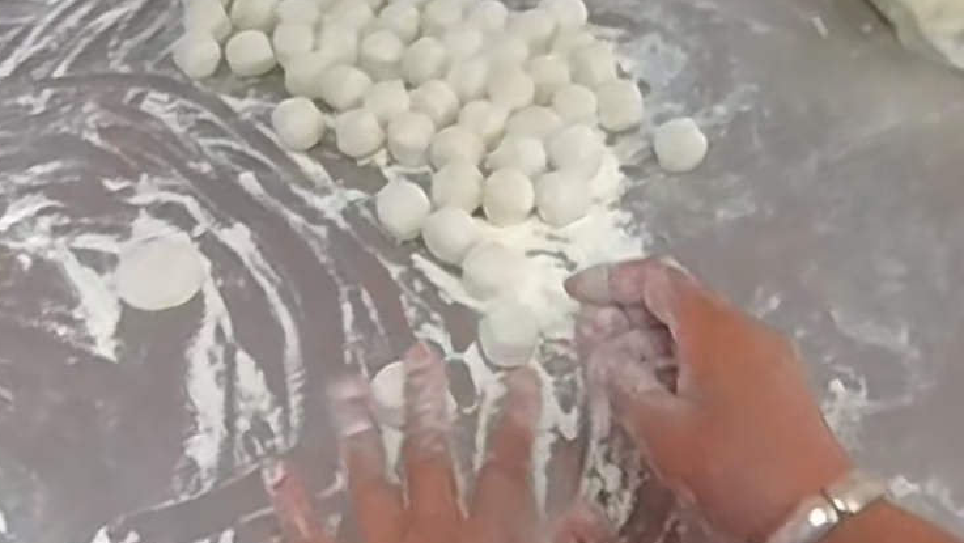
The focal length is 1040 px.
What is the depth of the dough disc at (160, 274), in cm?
51.0
